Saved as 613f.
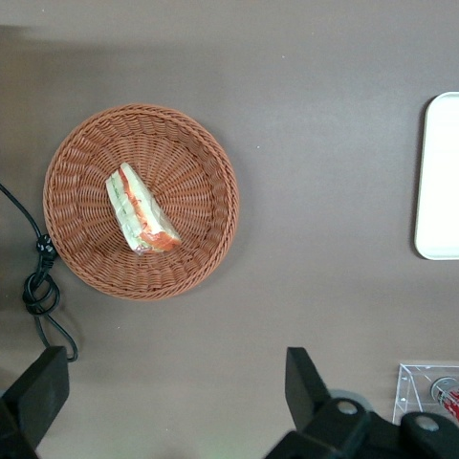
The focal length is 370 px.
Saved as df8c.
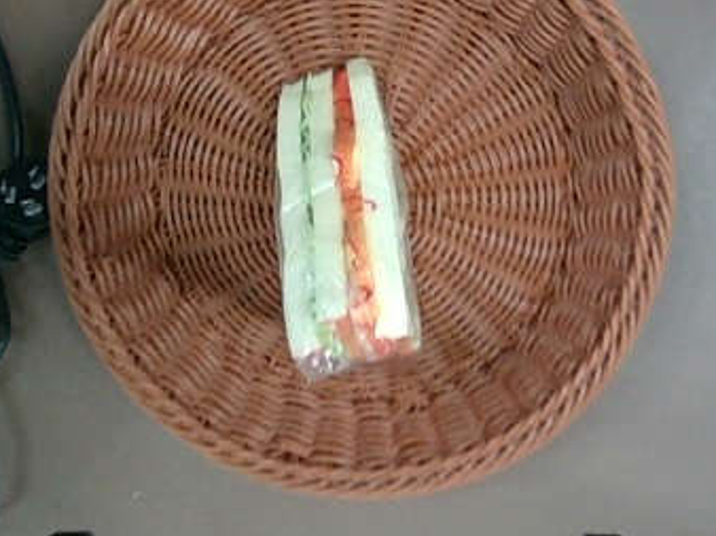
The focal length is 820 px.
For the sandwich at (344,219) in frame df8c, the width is 5.5 cm.
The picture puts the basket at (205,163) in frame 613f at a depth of 57.1 cm.
